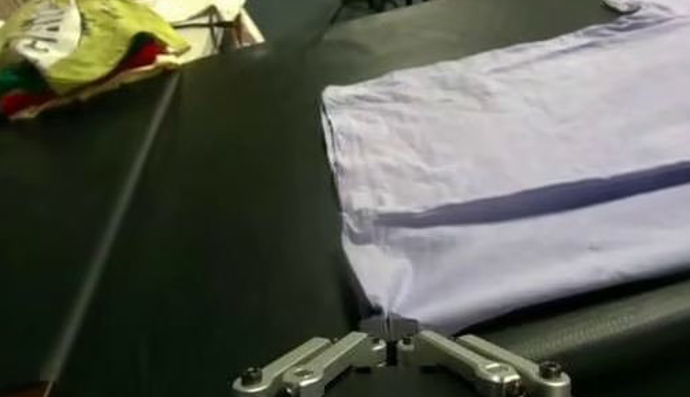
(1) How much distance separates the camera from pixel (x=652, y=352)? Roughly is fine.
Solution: 193 millimetres.
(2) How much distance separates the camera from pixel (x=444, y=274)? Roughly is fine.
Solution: 264 millimetres.
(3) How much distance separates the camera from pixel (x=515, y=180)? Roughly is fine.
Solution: 295 millimetres.
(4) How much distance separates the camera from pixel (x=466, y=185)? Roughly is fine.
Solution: 304 millimetres.
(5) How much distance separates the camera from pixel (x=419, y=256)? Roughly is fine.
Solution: 275 millimetres.
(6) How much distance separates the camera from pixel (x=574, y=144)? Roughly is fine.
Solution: 315 millimetres.
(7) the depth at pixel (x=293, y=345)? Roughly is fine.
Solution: 241 millimetres.
